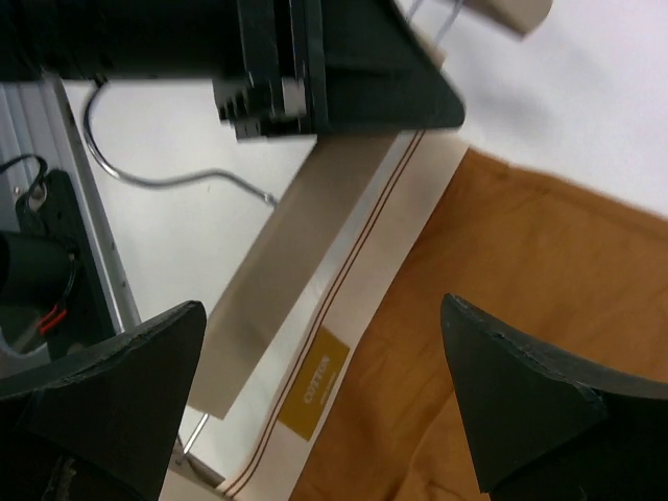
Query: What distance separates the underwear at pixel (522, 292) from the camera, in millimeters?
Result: 228mm
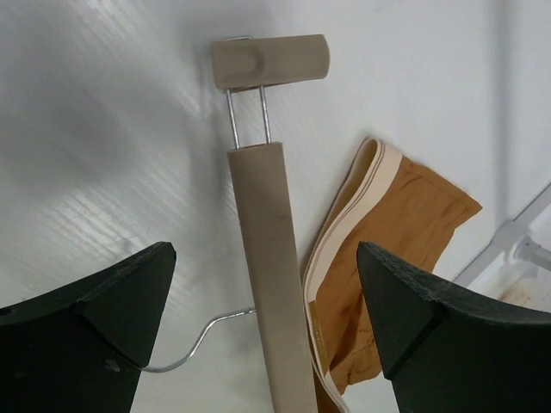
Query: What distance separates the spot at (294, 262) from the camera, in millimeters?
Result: 195mm
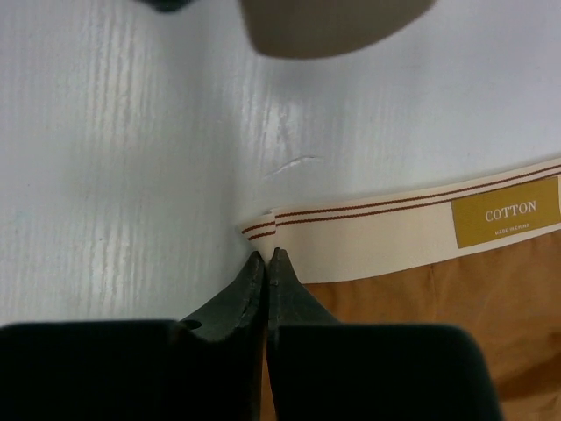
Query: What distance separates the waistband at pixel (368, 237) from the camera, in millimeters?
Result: 157mm
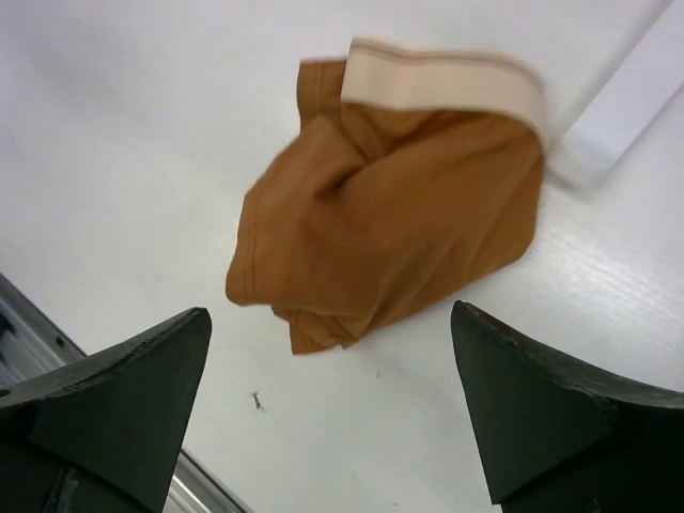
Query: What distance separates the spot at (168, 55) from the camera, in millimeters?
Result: 323mm
